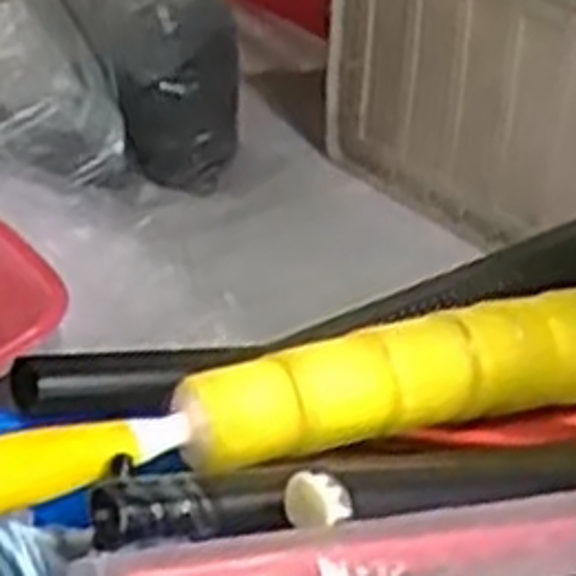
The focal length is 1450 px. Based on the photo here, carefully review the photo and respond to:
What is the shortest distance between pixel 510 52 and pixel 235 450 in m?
0.49

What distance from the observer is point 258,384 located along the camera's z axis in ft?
2.14

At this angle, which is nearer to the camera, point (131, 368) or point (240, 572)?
point (240, 572)

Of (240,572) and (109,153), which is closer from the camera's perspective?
(240,572)

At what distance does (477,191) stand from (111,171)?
0.930 ft

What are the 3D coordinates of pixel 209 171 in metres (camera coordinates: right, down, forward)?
(-0.064, -0.095, 1.175)

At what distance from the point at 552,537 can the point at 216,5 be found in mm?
605

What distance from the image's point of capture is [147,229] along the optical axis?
3.093 ft

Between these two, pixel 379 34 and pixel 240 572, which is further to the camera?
pixel 379 34

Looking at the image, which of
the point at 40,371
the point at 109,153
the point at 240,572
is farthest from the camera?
the point at 109,153

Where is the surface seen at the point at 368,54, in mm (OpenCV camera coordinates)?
(66, -189, 1165)

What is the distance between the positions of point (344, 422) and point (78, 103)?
0.48 m

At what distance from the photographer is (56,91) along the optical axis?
1.04m

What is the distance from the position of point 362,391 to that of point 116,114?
19.32 inches

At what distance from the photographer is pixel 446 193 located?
3.678ft

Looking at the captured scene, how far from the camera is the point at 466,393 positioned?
707 millimetres

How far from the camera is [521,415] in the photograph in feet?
2.50

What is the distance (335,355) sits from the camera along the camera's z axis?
2.224 feet

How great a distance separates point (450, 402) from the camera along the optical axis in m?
0.70

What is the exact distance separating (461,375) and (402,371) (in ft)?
0.12

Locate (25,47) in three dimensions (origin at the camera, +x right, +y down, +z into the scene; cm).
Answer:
(-18.9, -17.3, 103.5)

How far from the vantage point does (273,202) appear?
1143 mm

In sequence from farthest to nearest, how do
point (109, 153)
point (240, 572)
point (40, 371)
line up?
point (109, 153) > point (40, 371) > point (240, 572)
